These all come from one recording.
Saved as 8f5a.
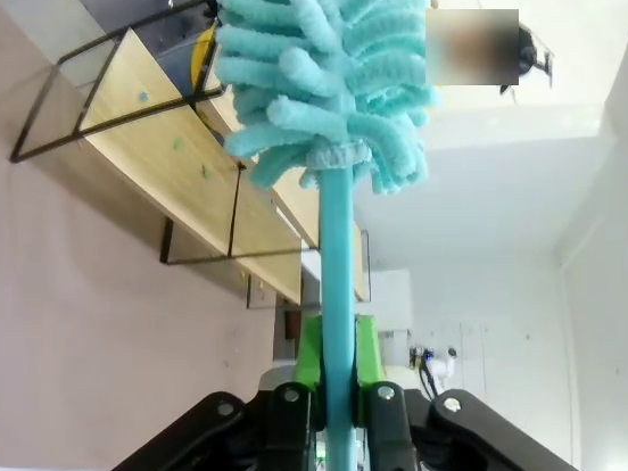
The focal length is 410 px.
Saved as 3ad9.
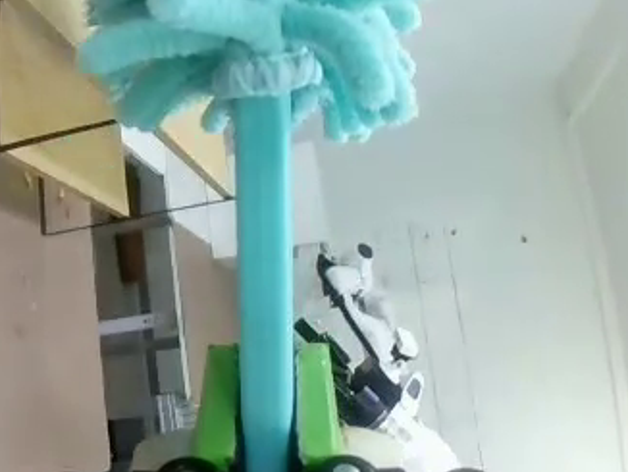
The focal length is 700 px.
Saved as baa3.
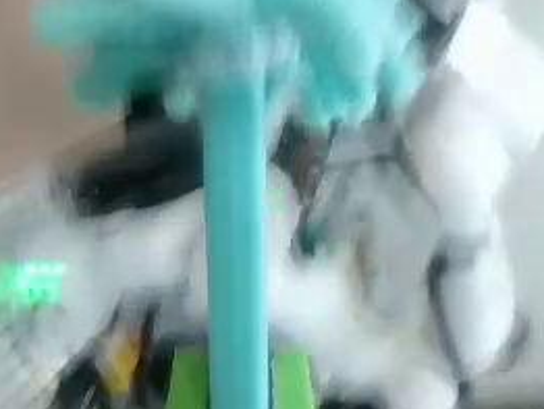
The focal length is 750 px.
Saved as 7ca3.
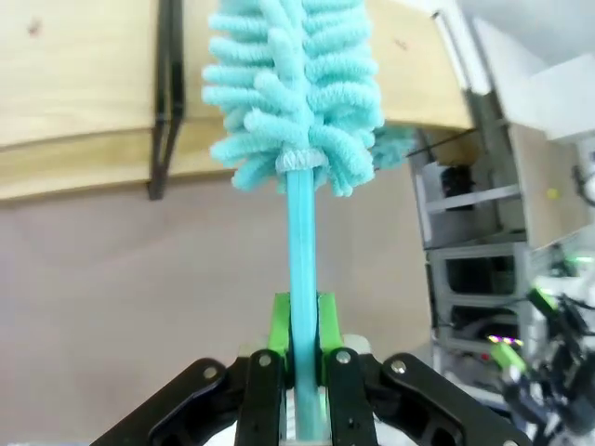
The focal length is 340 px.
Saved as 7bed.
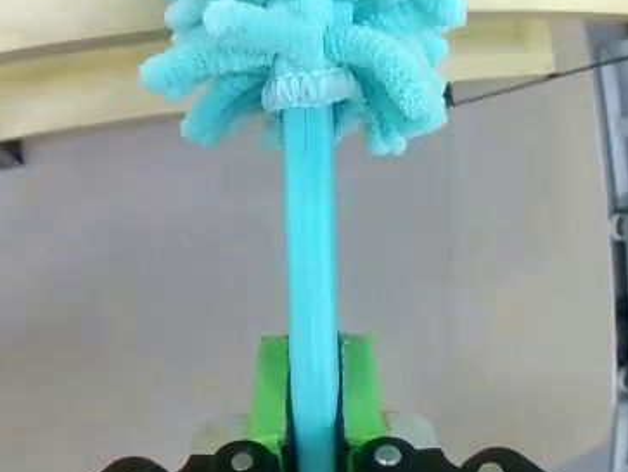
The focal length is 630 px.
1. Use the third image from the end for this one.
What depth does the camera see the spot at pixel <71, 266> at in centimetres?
104
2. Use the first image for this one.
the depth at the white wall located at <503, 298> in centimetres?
342
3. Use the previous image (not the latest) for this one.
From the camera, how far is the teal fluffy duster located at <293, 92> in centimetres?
10
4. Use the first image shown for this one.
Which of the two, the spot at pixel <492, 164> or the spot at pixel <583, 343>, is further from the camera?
spot at pixel <583, 343>
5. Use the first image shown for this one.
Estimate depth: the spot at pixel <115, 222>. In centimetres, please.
69
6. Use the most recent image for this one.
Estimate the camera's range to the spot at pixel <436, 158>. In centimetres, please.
59
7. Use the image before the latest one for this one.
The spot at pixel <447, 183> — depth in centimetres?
212
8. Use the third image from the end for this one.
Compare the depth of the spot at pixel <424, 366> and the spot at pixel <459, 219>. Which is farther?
spot at pixel <424, 366>
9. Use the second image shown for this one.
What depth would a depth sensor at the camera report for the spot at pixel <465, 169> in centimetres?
377
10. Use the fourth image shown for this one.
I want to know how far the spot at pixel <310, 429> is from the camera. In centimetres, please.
12
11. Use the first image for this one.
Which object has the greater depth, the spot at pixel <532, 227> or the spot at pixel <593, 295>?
spot at pixel <532, 227>
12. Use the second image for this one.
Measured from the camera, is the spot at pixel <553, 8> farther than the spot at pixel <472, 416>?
No
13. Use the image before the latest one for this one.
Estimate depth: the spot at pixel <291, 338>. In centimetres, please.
12
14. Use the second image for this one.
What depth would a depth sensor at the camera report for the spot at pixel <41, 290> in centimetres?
110
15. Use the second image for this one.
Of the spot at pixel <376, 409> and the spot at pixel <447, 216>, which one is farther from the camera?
spot at pixel <447, 216>
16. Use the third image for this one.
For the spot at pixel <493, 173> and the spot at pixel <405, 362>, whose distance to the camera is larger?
spot at pixel <405, 362>
